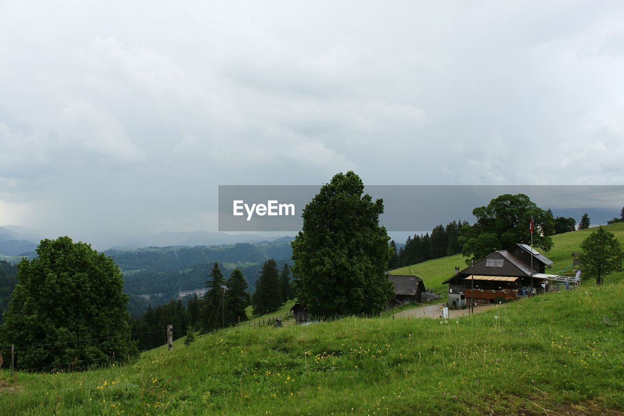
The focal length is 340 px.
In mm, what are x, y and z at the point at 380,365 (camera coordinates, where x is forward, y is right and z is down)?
(10328, 2090, 4825)

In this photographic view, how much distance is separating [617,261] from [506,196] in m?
19.6

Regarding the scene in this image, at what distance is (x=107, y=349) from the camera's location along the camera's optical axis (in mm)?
23938

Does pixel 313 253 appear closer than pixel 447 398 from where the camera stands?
No

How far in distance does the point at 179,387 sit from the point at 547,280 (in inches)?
1616

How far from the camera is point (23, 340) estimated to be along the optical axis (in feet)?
75.0

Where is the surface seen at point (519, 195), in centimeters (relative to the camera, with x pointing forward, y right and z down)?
(5197, 3216, -188)

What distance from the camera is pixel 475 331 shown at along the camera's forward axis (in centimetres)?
1253

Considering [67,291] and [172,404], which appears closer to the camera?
[172,404]

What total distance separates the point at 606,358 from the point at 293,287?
1958 centimetres

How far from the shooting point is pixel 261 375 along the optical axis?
1037cm

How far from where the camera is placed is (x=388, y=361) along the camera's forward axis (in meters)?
10.5

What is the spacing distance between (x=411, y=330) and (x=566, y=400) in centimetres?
563

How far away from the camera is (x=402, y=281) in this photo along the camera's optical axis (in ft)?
178

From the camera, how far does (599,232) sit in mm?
35219

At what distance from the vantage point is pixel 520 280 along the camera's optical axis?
4081cm

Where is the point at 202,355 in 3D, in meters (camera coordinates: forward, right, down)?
(11.90, -3.89, 5.23)

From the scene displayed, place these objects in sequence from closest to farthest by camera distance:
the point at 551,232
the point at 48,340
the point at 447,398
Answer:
the point at 447,398 → the point at 48,340 → the point at 551,232

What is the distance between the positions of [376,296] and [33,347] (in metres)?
23.0

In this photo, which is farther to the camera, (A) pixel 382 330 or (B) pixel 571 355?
(A) pixel 382 330

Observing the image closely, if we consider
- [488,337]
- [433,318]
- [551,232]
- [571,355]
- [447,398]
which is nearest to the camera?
[447,398]

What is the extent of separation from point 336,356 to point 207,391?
4249mm

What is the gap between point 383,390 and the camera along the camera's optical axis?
848 cm
